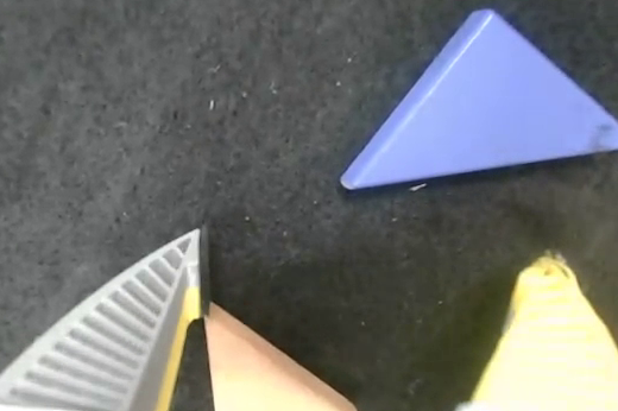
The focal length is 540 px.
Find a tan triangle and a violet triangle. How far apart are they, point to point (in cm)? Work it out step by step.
Tan triangle: pixel (267, 392), depth ≈ 12.2 cm
Violet triangle: pixel (487, 114), depth ≈ 10.9 cm
Offset across the image ≈ 7.5 cm
Depth offset = 12.2 - 10.9 = 1.3 cm
Straight-line distance = √(offset across the image² + depth offset²) = √(7.5² + 1.3²) = 7.6 cm
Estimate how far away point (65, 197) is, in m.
0.119
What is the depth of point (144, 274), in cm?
10.8
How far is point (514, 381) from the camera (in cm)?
8.5
